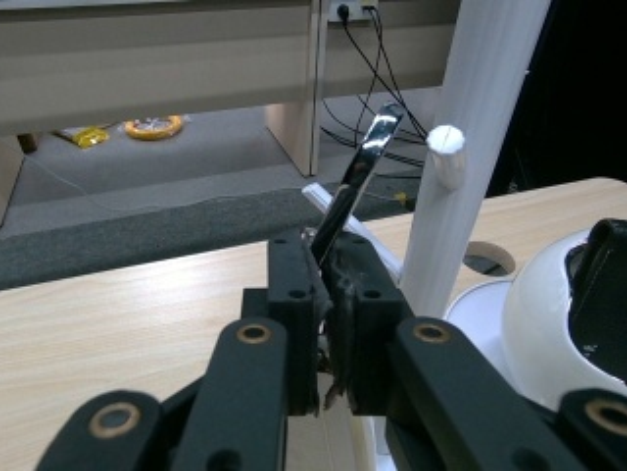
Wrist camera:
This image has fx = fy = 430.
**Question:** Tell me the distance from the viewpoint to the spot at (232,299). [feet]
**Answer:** ~1.1 feet

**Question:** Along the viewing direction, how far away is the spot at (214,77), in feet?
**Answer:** ~4.3 feet

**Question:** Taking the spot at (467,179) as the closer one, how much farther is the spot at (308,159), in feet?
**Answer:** ~5.1 feet

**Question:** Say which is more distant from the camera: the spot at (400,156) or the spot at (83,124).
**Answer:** the spot at (400,156)

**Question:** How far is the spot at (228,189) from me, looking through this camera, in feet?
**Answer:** ~5.2 feet

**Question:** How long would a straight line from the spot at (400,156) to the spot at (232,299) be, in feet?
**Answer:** ~5.6 feet

